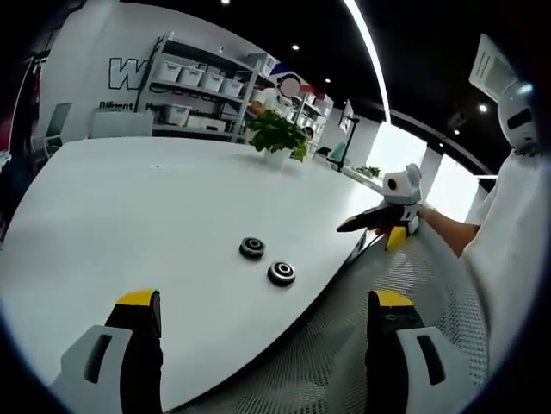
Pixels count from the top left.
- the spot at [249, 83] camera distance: 219 cm
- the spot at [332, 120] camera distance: 534 cm
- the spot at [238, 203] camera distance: 47 cm
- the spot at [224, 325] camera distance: 18 cm
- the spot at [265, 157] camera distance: 100 cm
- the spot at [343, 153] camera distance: 207 cm
